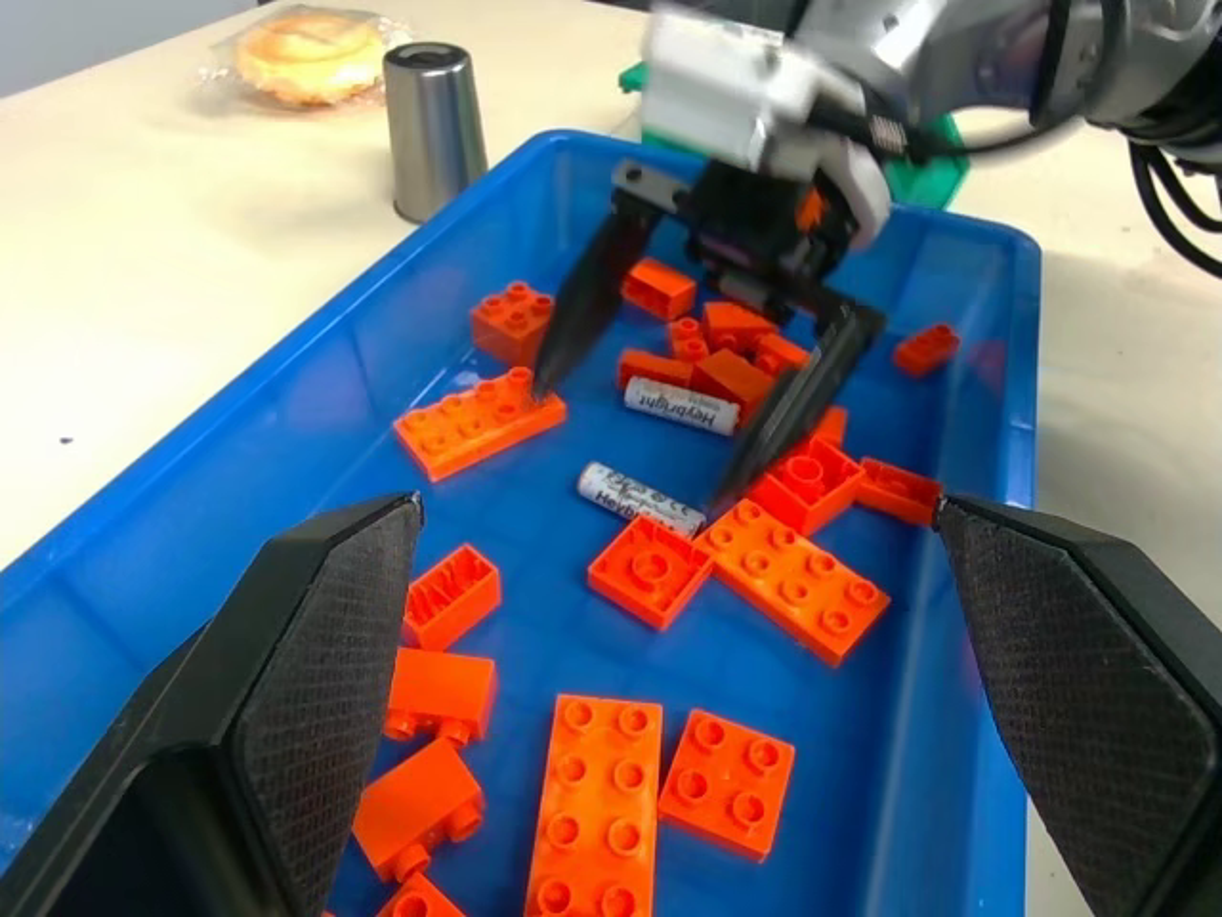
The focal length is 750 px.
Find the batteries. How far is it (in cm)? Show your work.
Location: (642, 495)
Edge pixels: (580, 474), (696, 532)
Size in the image = √((696 - 580)² + (532 - 474)²) = 130 px
Physical size ≈ 4.7 cm
Depth = focal length · physical size / size in the image = 750 · 4.7 / 130 = 27.1 cm
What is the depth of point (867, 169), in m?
0.226
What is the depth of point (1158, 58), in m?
0.235
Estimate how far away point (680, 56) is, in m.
0.178
